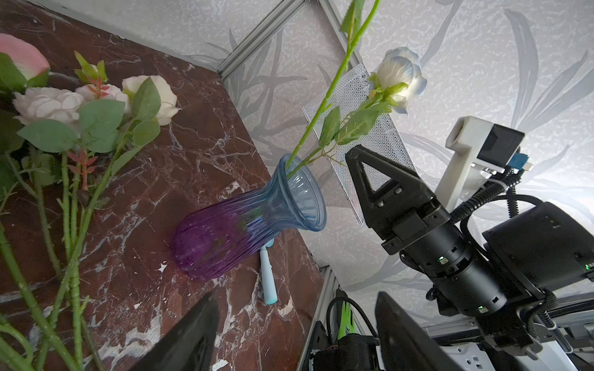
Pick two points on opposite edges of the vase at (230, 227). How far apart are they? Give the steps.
Physical size ~ 23.0 cm
Opposite edges: (174, 256), (318, 185)
Size in the image = sqrt((318 - 174)**2 + (256 - 185)**2) = 161 px
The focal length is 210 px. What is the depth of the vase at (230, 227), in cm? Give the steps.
Distance = focal length * physical size / size in the image = 210 * 23.0 / 161 = 30.0 cm
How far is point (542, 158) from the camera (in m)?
0.503
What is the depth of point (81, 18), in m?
0.355
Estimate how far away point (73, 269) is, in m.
0.210
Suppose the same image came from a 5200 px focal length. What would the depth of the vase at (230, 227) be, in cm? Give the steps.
Distance = focal length * physical size / size in the image = 5200 * 23.0 / 161 = 742.9 cm
